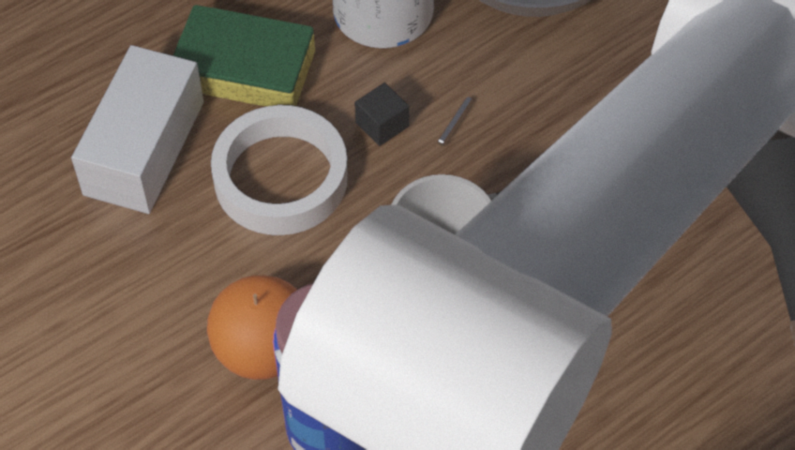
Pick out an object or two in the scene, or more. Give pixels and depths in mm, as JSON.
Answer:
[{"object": "sponge", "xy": [247, 55], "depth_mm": 1205}]

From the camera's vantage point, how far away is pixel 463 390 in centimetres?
53.7

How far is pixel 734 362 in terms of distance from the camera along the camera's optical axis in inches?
43.29

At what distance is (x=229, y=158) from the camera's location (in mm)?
1173

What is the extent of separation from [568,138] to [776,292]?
52.2 centimetres

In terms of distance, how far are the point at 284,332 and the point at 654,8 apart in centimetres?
47.4

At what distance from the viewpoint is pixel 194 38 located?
47.79 inches

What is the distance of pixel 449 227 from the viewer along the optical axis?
111.5cm

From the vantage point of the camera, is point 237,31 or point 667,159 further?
point 237,31

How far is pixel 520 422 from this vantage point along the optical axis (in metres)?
0.531

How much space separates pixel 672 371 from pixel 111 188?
0.415 metres

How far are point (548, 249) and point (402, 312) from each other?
7.0 centimetres

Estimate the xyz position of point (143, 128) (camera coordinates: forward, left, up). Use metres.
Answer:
(1.145, 0.180, 0.068)

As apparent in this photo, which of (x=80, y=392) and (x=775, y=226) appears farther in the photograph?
(x=80, y=392)

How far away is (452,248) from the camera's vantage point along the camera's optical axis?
567 millimetres

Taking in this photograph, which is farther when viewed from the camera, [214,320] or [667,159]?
[214,320]

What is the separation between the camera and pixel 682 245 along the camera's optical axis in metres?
1.149

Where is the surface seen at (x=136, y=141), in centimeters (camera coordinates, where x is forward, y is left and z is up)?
(113.9, 18.4, 5.9)
